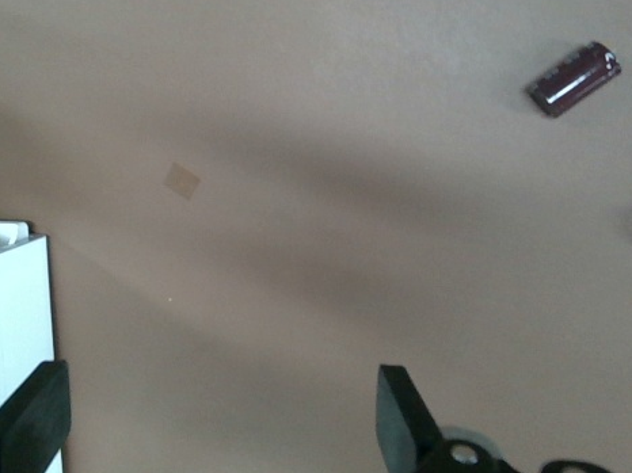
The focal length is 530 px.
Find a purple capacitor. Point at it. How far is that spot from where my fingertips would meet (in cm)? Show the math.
Where the fingertips would meet: pixel (228, 376), depth ~ 16.4 cm
Purple capacitor: pixel (586, 68), depth ~ 35.8 cm
Ahead = object depth - fingertip depth = 35.8 - 16.4 = 19.4 cm
Right of the fingertips ~ 23.4 cm
Down from the fingertips ~ -14.0 cm
Total distance = sqrt(ahead**2 + right**2 + down**2) = sqrt(19.4**2 + 23.4**2 + (-14.0)**2) = 33.5 cm
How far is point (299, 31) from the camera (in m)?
0.426
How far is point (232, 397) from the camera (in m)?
0.501
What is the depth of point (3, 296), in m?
0.457
